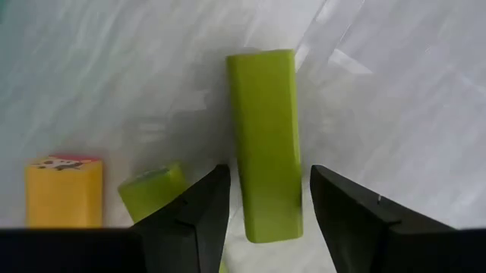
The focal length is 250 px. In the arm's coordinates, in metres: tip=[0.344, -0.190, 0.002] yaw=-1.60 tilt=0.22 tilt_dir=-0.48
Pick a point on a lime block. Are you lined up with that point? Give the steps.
Lime block: at (264, 144)
Where the gripper would land: (266, 178)
Error right in the image: about -0.004 m
Error up in the image: about 0.018 m
Image right, in the arm's axes = (cos(yaw), sin(yaw)) = (cos(-1.60), sin(-1.60)) = (-0.029, -1.000)
Image up, in the arm's axes = (-sin(yaw), cos(yaw)) = (1.000, -0.029)
Move = error right * image right + error up * image up = -0.004 * (-0.029, -1.000) + 0.018 * (1.000, -0.029) = (0.018, 0.003) m
Goal = tip + move = (0.344, -0.190) + (0.018, 0.003) = (0.362, -0.187) m
Distance to move = sqrt(0.018^2 + 0.003^2) = 0.018 m
Lined up (within 0.02 m)? 0.018 < 0.02, so yes
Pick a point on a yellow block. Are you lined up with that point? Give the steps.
Yellow block: at (65, 189)
Where the gripper would land: (266, 178)
Error right in the image: about -0.082 m
Error up in the image: about 0.000 m
Image right, in the arm's axes = (cos(yaw), sin(yaw)) = (cos(-1.60), sin(-1.60)) = (-0.029, -1.000)
Image up, in the arm's axes = (-sin(yaw), cos(yaw)) = (1.000, -0.029)
Move = error right * image right + error up * image up = -0.082 * (-0.029, -1.000) + 0.000 * (1.000, -0.029) = (0.002, 0.082) m
Goal = tip + move = (0.344, -0.190) + (0.002, 0.082) = (0.346, -0.108) m
Distance to move = sqrt(0.002^2 + 0.082^2) = 0.082 m
Lined up (within 0.02 m)? 0.082 >= 0.02, so no
